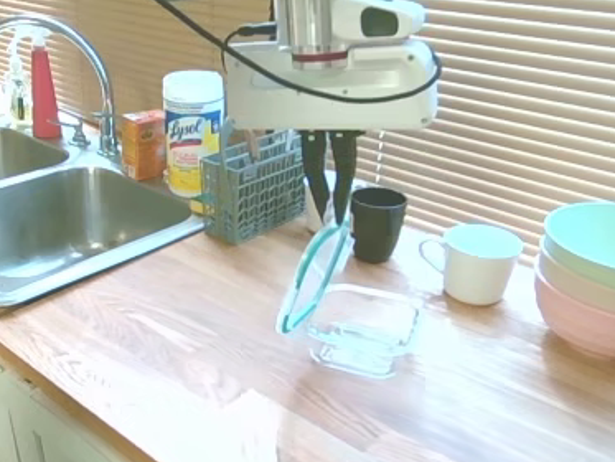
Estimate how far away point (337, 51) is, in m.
0.561
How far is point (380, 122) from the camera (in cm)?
58.0
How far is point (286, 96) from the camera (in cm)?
60.6
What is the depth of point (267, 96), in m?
0.614
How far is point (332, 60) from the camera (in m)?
0.563
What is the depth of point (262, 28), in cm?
60.0
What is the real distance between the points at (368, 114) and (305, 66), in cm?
7.3
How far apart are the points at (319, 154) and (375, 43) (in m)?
0.119
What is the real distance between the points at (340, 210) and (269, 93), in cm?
13.3
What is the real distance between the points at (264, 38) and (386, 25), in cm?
12.6
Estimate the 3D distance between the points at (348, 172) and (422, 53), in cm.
13.1
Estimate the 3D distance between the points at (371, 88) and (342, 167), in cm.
8.2
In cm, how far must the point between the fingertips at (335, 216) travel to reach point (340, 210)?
1.9
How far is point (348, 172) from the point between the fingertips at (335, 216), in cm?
5.4
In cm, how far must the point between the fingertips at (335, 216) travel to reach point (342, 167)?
5.8
